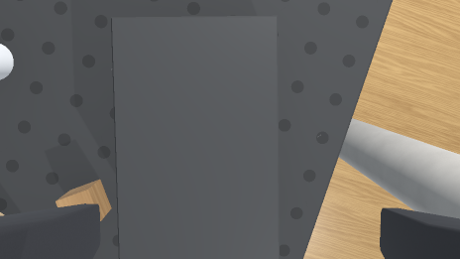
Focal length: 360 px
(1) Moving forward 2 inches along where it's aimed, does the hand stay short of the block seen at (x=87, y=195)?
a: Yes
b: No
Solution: a: Yes
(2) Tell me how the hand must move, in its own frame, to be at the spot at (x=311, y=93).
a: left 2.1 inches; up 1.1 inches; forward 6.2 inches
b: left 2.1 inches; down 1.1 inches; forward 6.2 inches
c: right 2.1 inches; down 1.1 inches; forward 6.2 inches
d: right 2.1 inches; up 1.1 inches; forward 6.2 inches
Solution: d: right 2.1 inches; up 1.1 inches; forward 6.2 inches
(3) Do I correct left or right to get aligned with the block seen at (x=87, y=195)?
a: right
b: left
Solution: b: left
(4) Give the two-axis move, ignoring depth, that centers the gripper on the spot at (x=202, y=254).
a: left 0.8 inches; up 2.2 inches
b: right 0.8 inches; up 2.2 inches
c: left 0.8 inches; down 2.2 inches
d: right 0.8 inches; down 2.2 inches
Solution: c: left 0.8 inches; down 2.2 inches
